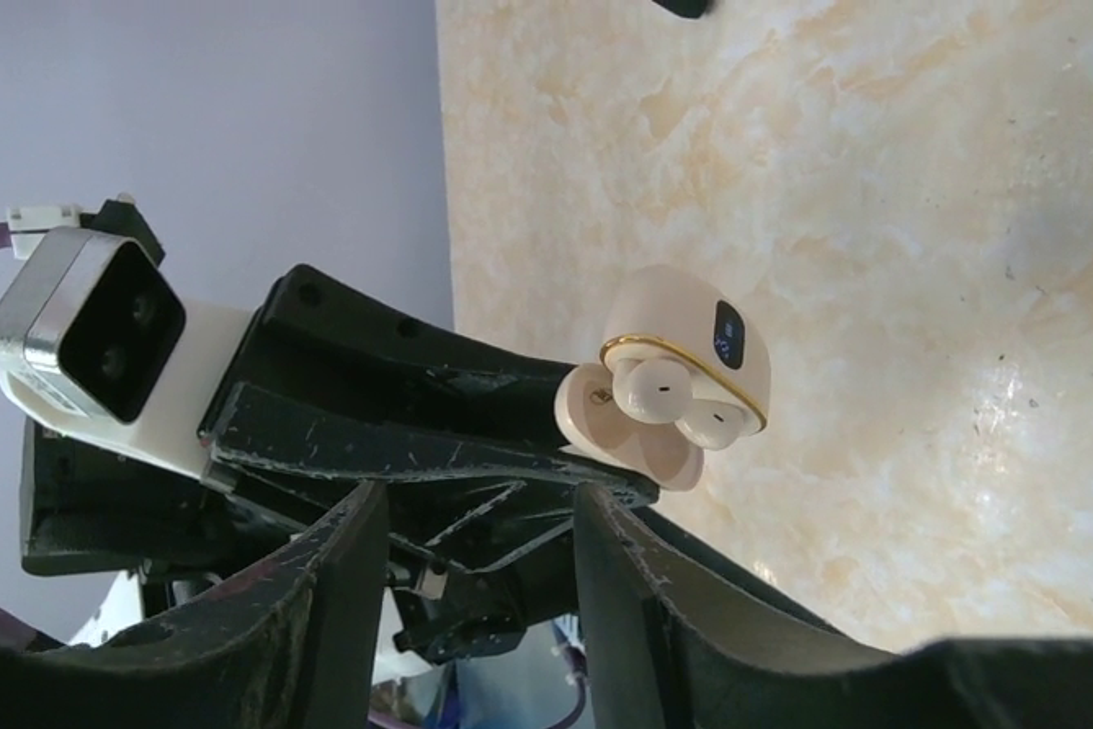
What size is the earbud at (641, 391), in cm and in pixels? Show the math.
Actual size ~ 1.9 cm
Edge pixels: (613, 391), (691, 391)
Size in the image = 691 - 613 = 78 px
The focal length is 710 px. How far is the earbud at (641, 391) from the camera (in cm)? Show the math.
Depth = focal length * actual size / size in the image = 710 * 1.9 / 78 = 17.3 cm
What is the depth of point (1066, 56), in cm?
21.8
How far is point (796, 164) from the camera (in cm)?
31.5
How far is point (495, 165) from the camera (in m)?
0.58
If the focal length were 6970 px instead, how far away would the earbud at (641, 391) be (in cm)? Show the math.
Depth = focal length * actual size / size in the image = 6970 * 1.9 / 78 = 169.8 cm
